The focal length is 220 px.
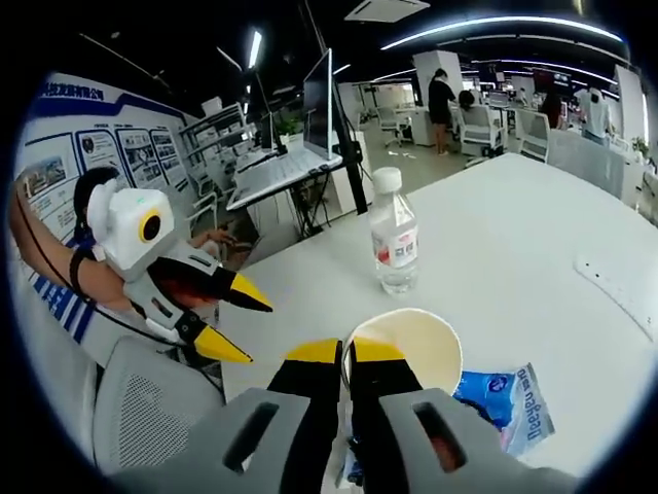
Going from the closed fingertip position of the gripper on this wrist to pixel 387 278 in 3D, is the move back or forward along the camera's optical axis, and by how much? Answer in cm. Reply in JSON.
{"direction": "forward", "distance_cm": 15.0}

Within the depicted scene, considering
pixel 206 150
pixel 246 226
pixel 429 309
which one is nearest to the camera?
pixel 429 309

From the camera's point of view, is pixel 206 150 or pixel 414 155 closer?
pixel 414 155

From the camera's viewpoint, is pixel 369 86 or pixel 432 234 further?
pixel 369 86

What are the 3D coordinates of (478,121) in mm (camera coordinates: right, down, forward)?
(1656, -1416, 1898)

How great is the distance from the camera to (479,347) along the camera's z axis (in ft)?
0.64

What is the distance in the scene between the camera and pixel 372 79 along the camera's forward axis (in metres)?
4.17

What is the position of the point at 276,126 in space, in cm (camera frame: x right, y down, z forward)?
(-38.0, -69.2, 113.8)

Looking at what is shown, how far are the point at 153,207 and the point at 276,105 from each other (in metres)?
4.82

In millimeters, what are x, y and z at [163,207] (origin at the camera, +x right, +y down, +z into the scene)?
(-147, -28, 137)

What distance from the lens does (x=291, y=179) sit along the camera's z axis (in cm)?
41.0

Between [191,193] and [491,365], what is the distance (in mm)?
4422

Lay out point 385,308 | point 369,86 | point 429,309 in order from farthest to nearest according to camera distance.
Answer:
point 369,86
point 385,308
point 429,309

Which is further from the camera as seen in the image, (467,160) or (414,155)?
(414,155)

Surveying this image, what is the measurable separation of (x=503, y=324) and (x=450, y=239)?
7.77 inches

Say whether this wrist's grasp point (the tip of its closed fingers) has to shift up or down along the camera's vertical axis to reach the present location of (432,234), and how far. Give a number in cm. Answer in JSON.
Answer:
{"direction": "up", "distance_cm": 6.9}

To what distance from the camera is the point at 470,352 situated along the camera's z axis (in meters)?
0.20

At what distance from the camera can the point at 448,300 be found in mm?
266

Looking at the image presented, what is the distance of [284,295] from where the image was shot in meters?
0.36

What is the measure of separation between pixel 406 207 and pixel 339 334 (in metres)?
0.18

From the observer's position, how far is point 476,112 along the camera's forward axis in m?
1.82

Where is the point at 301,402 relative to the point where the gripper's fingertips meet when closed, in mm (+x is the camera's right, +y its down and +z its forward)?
(-22, -10, -80)

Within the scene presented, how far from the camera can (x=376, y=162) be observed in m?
3.36

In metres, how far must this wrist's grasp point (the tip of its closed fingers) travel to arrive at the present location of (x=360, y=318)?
0.17

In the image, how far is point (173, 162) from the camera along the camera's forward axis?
287.2 cm

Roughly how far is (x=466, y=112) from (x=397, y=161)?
1447 millimetres

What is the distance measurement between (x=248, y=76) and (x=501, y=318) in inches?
194.92
